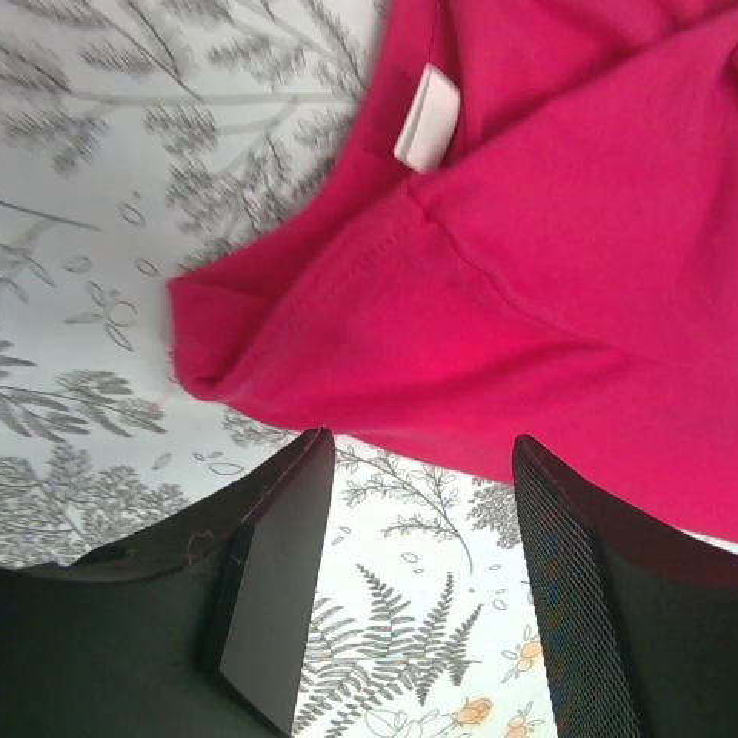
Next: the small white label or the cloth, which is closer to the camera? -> the small white label
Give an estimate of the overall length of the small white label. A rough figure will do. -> 3 centimetres
